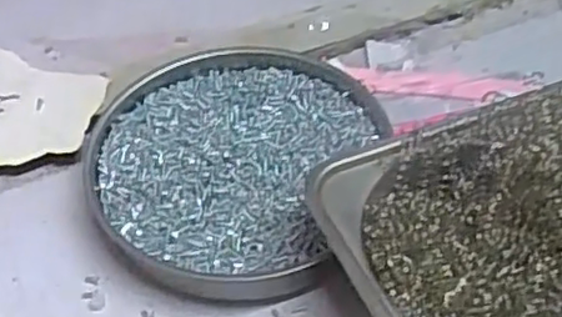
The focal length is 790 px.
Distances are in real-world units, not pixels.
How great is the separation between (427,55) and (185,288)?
0.617 ft

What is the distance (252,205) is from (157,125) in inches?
2.60

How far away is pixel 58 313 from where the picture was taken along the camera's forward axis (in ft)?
1.09

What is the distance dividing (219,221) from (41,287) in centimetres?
8.3

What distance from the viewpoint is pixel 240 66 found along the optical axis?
0.41 m

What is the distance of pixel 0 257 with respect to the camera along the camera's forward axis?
13.90 inches

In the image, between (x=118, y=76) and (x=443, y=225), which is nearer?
(x=443, y=225)

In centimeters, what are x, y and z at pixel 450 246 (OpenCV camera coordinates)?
(6.3, 3.3, 30.1)

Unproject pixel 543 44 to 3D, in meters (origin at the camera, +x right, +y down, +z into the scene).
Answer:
(0.142, -0.062, 0.439)

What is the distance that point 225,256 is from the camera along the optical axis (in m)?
0.34

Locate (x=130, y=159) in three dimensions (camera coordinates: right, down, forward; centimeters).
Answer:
(-7.0, 0.0, 36.7)

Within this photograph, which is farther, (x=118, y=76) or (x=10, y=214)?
(x=118, y=76)

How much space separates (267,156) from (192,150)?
1.43 inches

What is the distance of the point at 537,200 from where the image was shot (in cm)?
30.4

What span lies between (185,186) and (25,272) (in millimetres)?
81

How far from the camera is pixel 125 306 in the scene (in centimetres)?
33.2

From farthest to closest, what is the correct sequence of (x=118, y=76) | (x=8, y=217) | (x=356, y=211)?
(x=118, y=76) → (x=8, y=217) → (x=356, y=211)

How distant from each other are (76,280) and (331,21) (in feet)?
0.67

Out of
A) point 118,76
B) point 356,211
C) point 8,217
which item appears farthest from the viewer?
point 118,76

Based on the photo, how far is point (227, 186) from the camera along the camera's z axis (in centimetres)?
36.8

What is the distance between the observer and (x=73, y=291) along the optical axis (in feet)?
1.11

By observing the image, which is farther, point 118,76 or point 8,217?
point 118,76

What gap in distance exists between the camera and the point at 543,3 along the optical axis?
0.46 metres
